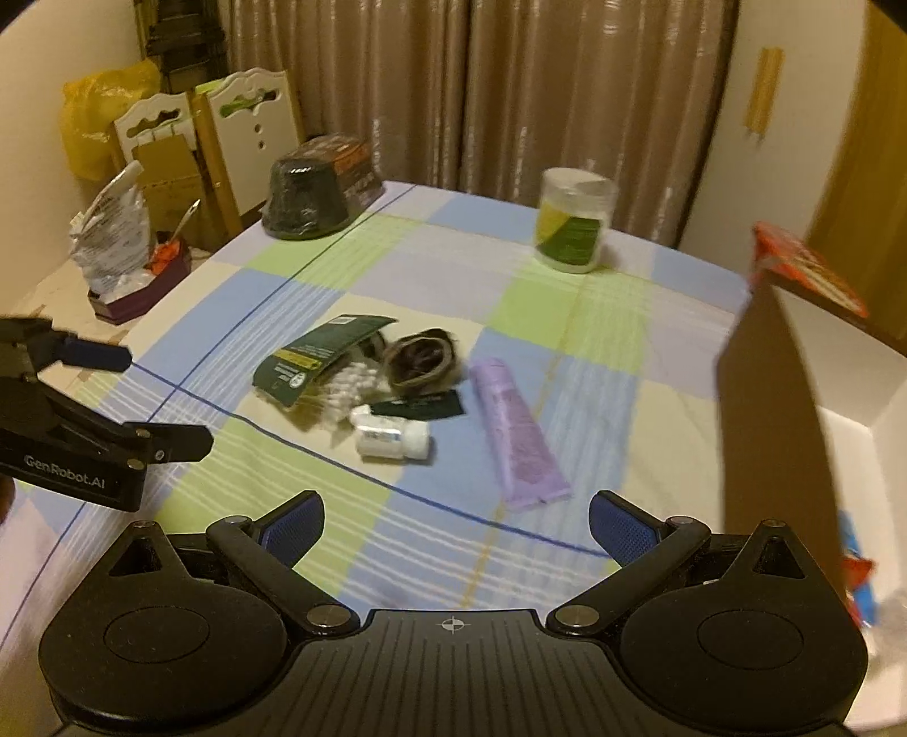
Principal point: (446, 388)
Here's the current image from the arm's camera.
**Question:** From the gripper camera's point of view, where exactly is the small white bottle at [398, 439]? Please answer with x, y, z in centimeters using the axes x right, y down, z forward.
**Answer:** (-3.4, 2.9, 26.8)

